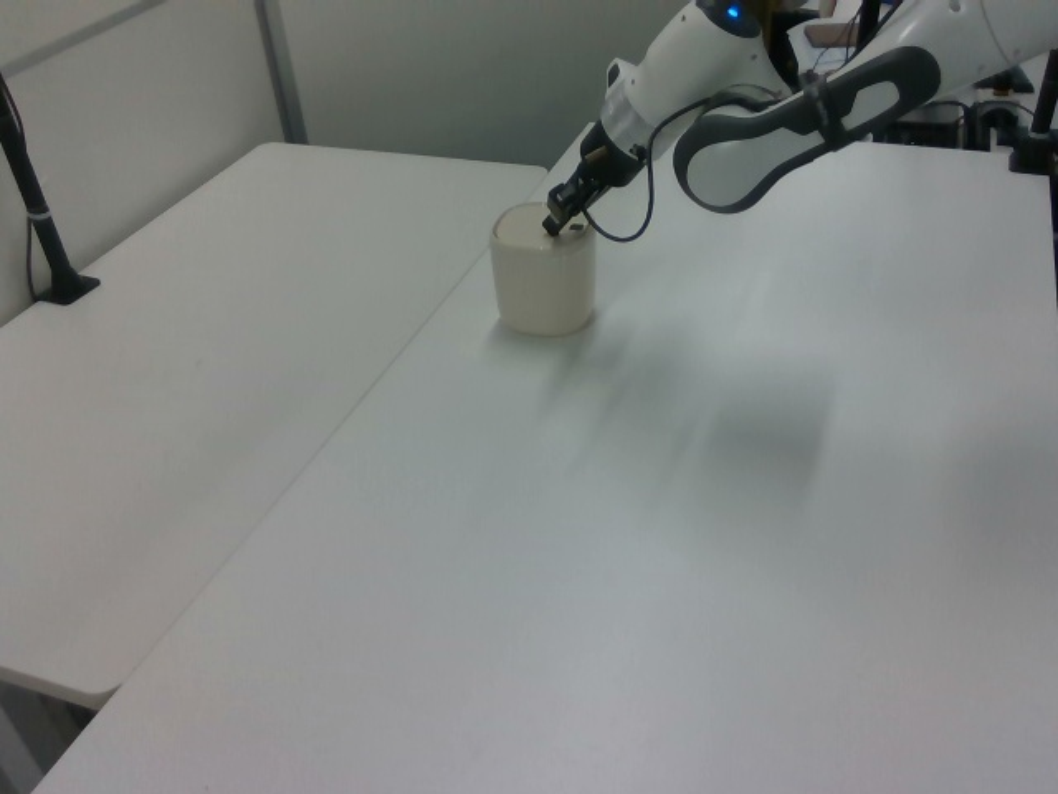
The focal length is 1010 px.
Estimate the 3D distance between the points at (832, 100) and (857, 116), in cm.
2.7
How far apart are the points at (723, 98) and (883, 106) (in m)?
0.17
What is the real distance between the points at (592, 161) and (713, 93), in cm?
16.0
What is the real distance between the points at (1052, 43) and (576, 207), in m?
0.52
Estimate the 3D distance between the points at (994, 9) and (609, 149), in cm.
41.3
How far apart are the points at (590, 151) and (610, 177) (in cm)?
3.7
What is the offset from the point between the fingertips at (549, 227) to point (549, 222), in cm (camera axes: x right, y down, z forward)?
0.0, -0.2, -2.2
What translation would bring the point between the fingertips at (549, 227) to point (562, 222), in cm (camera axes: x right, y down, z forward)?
1.6, -0.2, -2.6
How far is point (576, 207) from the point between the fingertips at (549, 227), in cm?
6.9
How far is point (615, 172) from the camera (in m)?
1.14
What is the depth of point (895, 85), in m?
0.90
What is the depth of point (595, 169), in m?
1.14
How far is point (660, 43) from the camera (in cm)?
103.0
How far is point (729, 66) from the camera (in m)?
1.01
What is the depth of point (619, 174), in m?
1.14
